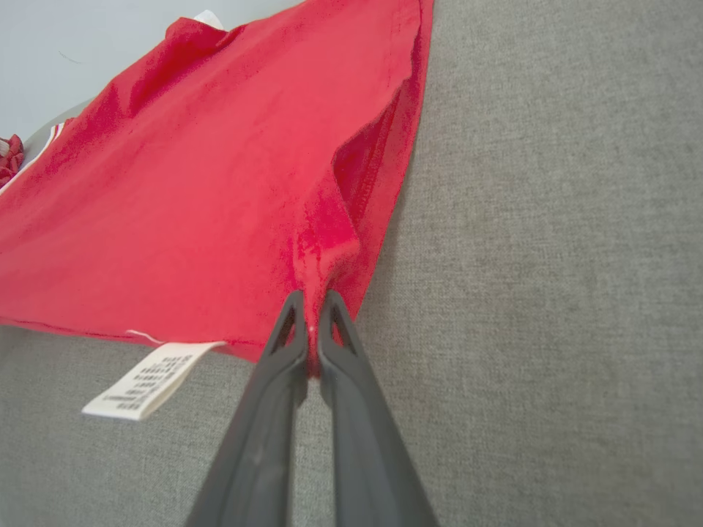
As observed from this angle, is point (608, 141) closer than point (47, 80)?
Yes

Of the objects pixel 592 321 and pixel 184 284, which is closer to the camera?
pixel 592 321

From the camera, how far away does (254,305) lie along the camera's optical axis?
0.499 feet

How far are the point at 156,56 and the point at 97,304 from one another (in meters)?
0.228

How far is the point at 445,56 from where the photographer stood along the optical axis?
0.616 ft

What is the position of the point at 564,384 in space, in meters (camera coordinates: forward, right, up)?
(0.109, 0.062, -0.035)

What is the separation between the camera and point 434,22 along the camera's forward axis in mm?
207

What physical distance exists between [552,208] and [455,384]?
0.071 m

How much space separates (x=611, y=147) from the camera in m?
0.134

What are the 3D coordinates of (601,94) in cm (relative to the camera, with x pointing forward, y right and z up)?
(14.5, 9.8, 6.7)

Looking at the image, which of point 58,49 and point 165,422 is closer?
point 165,422

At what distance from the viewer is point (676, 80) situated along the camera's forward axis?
0.450 ft

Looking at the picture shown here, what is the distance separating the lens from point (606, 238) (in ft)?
0.400

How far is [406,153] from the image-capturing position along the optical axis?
163 millimetres

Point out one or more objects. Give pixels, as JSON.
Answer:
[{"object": "care label", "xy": [151, 381]}]

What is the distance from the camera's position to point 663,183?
0.123m

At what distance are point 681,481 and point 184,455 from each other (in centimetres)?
16.5

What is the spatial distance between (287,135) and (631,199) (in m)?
0.154
